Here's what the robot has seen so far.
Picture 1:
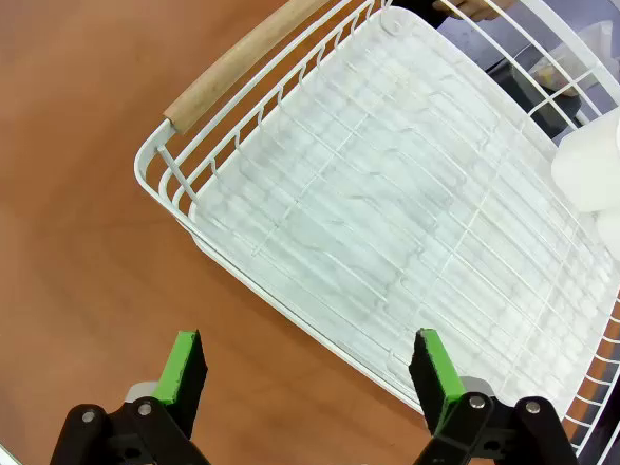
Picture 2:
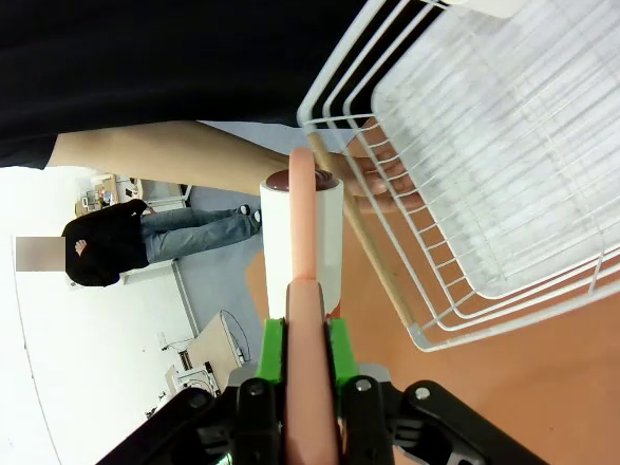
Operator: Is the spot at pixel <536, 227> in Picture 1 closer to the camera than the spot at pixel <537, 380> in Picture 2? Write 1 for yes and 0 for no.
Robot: 1
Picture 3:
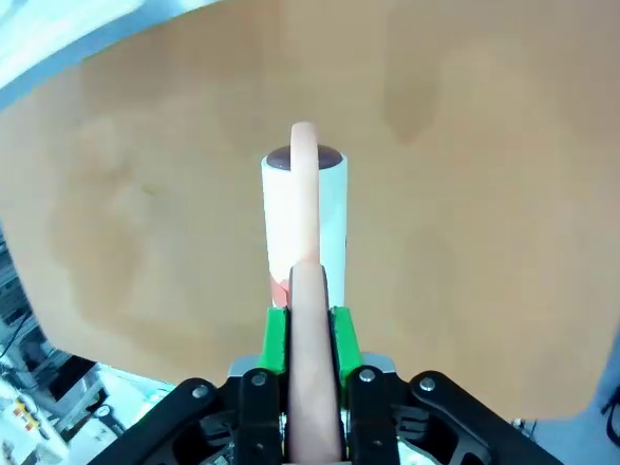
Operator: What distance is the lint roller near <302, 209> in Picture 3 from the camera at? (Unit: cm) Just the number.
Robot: 17.1
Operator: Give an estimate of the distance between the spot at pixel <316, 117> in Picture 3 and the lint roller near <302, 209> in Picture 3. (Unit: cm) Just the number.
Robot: 25.1
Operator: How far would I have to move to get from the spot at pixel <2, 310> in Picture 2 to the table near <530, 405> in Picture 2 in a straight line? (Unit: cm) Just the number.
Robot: 471.0
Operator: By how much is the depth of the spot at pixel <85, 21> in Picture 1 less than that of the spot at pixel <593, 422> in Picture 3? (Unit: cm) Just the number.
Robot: 110.0
